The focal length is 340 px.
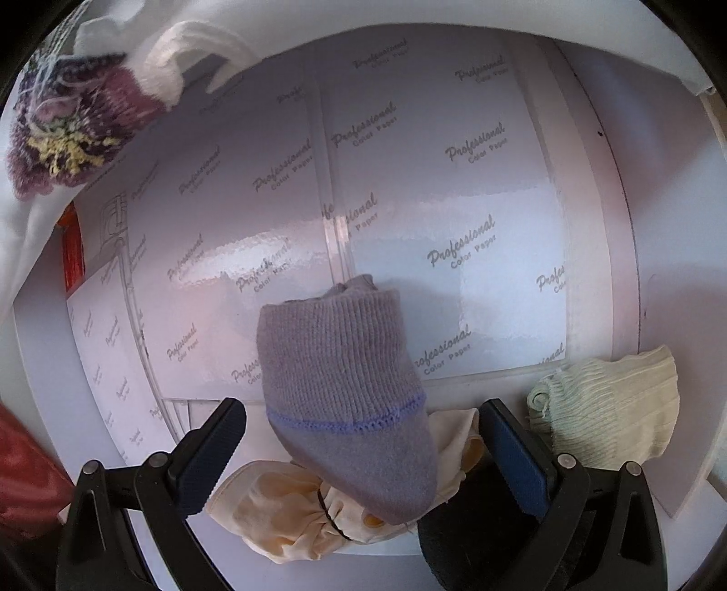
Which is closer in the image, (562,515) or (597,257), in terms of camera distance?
(562,515)

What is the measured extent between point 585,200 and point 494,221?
37 millimetres

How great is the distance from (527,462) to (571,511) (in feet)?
0.06

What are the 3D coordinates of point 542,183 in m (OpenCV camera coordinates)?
(0.058, -0.043, 0.098)

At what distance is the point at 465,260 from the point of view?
10.7 cm

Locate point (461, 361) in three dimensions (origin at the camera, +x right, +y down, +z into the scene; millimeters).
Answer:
(31, 18, 112)

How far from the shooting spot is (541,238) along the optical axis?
3.98 inches

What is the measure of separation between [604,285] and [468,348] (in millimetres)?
56

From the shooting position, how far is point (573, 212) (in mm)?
97

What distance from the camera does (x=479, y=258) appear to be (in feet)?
0.35

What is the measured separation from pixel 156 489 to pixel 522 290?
0.12 m

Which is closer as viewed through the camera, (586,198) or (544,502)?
(544,502)

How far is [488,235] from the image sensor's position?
10.4cm

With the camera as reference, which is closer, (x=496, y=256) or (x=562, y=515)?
(x=562, y=515)

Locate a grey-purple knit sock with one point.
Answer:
(346, 391)

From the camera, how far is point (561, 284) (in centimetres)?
10.2

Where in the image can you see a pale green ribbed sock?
(609, 409)

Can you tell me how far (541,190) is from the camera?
0.322ft

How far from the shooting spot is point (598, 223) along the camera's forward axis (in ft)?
0.31
